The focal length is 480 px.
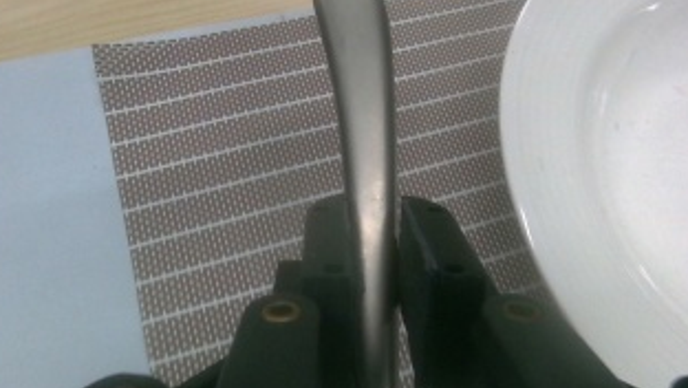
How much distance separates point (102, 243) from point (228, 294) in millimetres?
44

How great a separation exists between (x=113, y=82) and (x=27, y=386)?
104 mm

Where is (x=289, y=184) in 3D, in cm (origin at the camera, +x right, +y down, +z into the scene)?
(-1.9, -0.3, 16.6)

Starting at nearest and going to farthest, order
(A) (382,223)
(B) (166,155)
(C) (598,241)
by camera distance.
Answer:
(A) (382,223) → (C) (598,241) → (B) (166,155)

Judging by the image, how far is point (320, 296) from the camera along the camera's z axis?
74mm

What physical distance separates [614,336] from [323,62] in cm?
13.1

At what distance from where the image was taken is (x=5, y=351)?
138mm

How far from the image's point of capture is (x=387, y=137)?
9.7 cm

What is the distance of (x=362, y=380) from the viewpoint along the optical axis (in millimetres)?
85

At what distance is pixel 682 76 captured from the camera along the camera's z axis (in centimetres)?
18.6

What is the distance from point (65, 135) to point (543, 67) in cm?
16.1

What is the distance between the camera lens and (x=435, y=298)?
0.238 feet

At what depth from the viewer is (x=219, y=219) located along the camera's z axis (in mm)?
159

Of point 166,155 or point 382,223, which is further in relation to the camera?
point 166,155

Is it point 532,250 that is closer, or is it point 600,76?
point 532,250

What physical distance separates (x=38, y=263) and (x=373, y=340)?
119 mm

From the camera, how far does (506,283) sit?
0.160 meters

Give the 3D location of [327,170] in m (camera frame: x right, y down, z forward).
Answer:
(-0.006, -0.008, 0.169)

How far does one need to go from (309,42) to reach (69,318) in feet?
0.419

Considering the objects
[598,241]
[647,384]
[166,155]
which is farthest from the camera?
[166,155]

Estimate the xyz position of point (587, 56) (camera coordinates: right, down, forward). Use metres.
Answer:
(0.081, -0.046, 0.163)

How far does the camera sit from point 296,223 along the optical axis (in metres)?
0.161

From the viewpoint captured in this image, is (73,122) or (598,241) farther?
(73,122)
